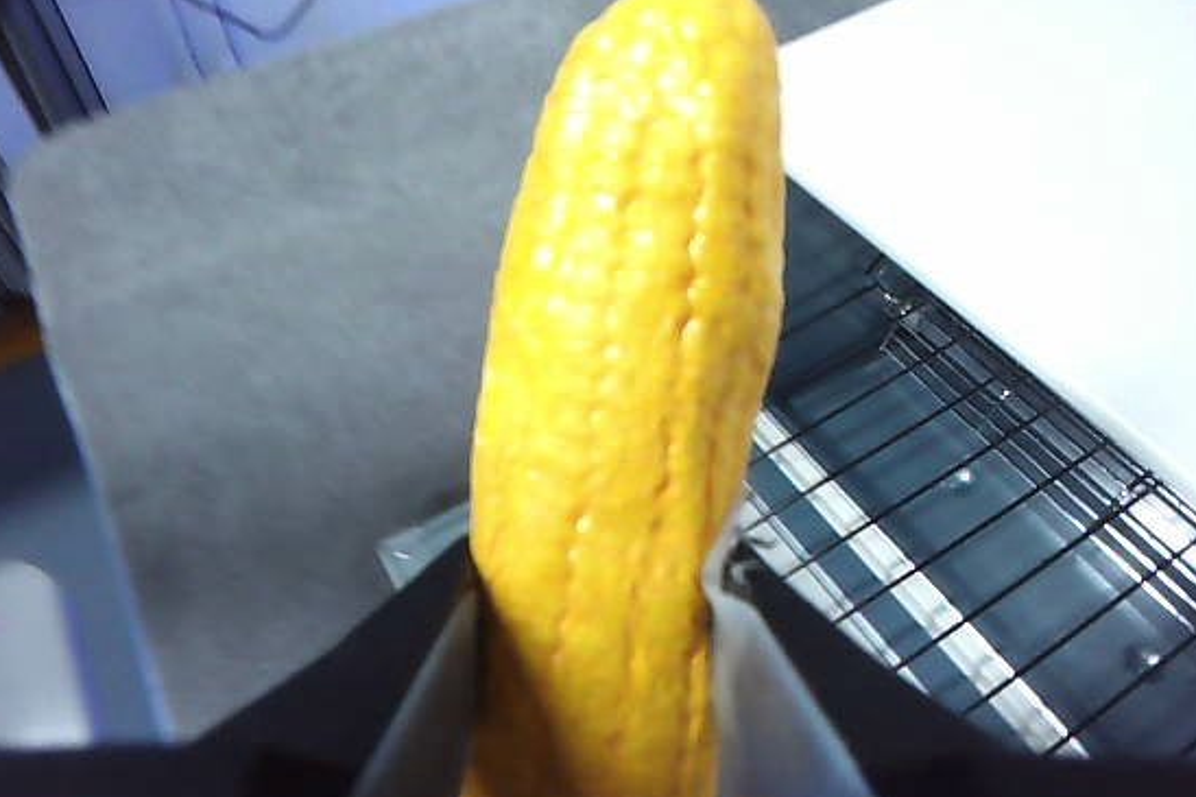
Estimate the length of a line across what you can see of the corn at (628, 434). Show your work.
Real size ≈ 3.2 cm
Opposite edges: (479, 414), (747, 450)
Size in the image = √((747 - 479)² + (450 - 414)²) = 270 px
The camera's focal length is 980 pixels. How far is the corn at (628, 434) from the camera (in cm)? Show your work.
Distance = focal length · real size / size in the image = 980 · 3.2 / 270 = 11.6 cm
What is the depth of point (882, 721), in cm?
8.6
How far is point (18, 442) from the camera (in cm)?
148.1
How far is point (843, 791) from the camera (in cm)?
8.2
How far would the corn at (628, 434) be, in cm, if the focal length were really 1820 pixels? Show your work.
Distance = focal length · real size / size in the image = 1820 · 3.2 / 270 = 21.6 cm
